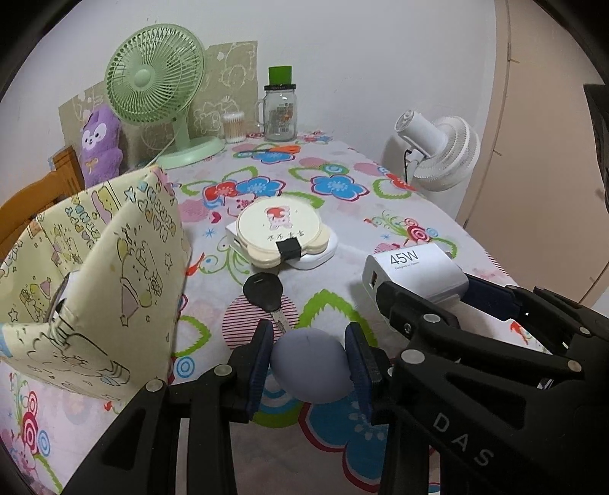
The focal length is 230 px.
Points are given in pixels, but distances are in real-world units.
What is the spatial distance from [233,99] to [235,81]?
0.053 meters

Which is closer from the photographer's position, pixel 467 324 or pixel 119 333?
pixel 119 333

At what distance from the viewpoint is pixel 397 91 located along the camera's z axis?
0.585 metres

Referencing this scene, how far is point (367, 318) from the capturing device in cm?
16.8

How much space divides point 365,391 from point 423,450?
30 millimetres

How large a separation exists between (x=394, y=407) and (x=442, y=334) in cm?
3.0

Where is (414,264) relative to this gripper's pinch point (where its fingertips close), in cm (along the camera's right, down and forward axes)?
(6.5, -3.6, 0.0)

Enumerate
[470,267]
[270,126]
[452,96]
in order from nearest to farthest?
[470,267], [270,126], [452,96]

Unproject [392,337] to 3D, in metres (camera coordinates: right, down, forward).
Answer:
(0.062, 0.051, 0.156)

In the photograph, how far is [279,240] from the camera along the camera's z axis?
0.182 m

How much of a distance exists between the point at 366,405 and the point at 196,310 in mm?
150

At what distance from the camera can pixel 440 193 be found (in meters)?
0.987

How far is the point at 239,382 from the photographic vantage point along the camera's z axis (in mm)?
71

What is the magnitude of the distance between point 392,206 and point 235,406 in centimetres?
28.5

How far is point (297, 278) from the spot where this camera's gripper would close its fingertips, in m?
0.070

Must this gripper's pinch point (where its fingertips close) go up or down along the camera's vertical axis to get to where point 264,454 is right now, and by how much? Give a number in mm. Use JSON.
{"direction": "down", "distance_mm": 72}

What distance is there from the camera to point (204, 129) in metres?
0.509

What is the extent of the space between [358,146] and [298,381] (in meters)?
0.781

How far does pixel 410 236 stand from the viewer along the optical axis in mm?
239

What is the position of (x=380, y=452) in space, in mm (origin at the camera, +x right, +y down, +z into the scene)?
(43, 108, 99)

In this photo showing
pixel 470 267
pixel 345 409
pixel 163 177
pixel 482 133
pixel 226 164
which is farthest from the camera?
pixel 482 133

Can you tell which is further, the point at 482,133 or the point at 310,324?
the point at 482,133

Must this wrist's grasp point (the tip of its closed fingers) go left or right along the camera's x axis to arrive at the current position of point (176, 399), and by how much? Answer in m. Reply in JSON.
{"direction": "left", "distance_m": 0.044}

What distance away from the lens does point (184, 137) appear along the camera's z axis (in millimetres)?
415

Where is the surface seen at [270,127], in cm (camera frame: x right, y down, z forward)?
(-8.3, -31.2, 45.6)

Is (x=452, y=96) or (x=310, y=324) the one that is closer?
(x=310, y=324)

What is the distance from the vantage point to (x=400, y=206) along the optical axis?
0.928 ft
